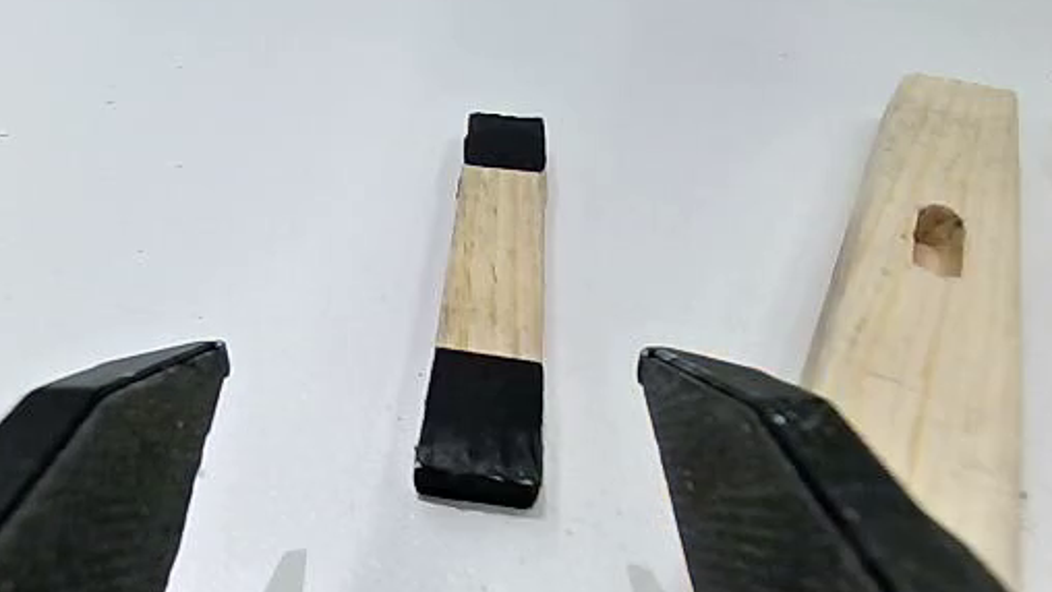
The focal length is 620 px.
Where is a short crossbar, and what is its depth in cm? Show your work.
Pixel: (493, 313)
Edges: (442, 304), (543, 316)
Apparent size = sqrt((543 - 442)^2 + (316 - 304)^2) = 102 px
True size: about 2.6 cm
Distance from the camera = focal length * true size / apparent size = 620 * 2.6 / 102 = 15.8 cm
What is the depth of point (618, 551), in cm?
13.1
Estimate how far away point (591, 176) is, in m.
0.215
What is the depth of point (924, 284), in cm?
15.9
